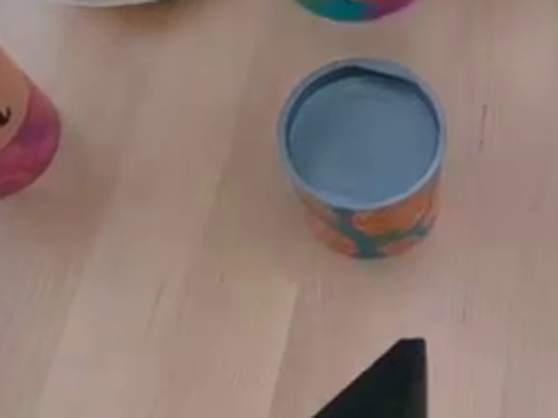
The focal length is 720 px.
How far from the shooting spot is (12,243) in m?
0.35

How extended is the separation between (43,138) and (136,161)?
0.04 m

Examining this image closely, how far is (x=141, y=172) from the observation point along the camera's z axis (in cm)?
35.3

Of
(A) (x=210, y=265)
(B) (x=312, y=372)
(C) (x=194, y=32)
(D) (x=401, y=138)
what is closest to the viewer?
(D) (x=401, y=138)

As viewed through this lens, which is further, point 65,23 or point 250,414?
point 65,23

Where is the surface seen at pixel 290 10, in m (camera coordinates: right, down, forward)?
(0.008, -0.099, 0.374)

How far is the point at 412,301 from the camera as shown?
303 millimetres

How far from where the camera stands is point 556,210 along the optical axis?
0.31 metres

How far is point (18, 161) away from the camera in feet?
1.14

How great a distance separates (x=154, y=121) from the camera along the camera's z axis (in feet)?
1.19

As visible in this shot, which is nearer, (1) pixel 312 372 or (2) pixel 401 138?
(2) pixel 401 138

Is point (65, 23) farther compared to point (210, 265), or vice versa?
point (65, 23)

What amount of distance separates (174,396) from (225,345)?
0.03 metres

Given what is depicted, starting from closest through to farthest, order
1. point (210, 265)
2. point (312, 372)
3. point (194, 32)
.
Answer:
point (312, 372) → point (210, 265) → point (194, 32)

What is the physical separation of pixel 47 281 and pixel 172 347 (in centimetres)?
6.4

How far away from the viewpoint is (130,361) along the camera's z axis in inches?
12.54

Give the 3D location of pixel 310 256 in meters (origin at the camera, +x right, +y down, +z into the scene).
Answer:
(0.015, 0.021, 0.321)

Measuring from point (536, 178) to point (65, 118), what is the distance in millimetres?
223

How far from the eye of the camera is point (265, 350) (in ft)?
1.01

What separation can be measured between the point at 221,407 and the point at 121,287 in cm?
7.0

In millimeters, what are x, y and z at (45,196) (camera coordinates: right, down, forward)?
(-102, -5, 357)

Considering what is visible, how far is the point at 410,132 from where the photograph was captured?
277mm

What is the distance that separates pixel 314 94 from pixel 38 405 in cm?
17.0
